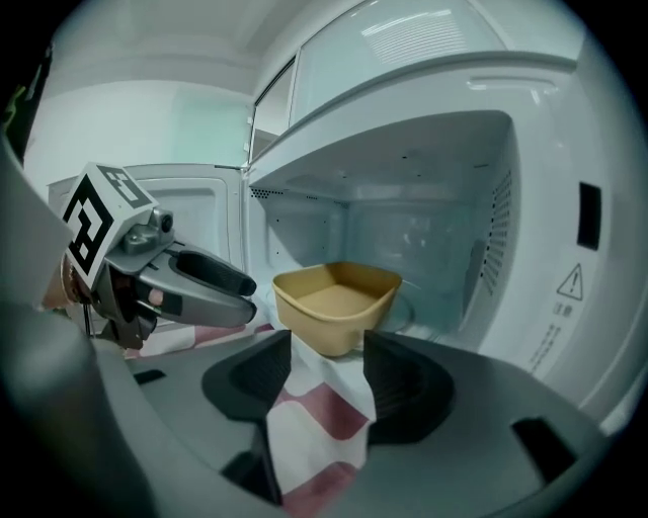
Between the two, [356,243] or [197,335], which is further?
[356,243]

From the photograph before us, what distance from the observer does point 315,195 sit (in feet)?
0.99

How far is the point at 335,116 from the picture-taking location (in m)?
0.08

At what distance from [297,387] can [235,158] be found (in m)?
1.92

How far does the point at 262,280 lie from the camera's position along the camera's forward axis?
0.880ft

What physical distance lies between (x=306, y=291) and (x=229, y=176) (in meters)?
0.21

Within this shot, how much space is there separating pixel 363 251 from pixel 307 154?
30.6 cm

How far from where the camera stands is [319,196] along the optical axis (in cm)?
31.3

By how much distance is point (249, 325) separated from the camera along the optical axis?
21.7 cm

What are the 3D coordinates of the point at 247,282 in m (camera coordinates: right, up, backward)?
(-0.098, -0.033, -0.181)

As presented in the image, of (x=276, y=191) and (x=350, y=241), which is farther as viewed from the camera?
(x=350, y=241)

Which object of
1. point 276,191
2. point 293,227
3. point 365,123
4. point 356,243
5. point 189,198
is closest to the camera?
point 365,123

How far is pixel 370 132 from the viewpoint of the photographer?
70mm

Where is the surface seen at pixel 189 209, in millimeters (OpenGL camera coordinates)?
(-196, 69, -174)

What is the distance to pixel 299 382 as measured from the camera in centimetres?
14.0

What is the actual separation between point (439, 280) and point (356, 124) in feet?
1.01

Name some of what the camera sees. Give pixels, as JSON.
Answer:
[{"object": "container", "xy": [336, 298]}]

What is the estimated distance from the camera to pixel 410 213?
28.7 cm
